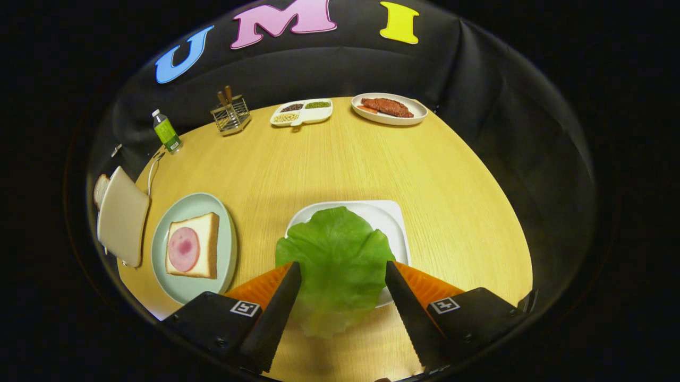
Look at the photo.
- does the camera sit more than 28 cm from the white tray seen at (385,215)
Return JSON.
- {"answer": false}
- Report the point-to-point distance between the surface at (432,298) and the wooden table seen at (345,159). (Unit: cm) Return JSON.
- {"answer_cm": 26.0}
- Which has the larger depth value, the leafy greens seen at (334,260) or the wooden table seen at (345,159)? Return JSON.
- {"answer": "wooden table"}
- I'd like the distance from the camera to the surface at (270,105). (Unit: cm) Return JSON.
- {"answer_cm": 51.4}
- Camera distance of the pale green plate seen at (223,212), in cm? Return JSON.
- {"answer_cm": 19.5}
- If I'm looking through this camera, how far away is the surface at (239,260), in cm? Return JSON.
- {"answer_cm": 17.4}
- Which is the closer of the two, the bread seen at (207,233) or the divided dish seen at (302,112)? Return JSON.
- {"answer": "bread"}
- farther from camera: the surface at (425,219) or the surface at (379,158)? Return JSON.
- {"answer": "surface at (379,158)"}
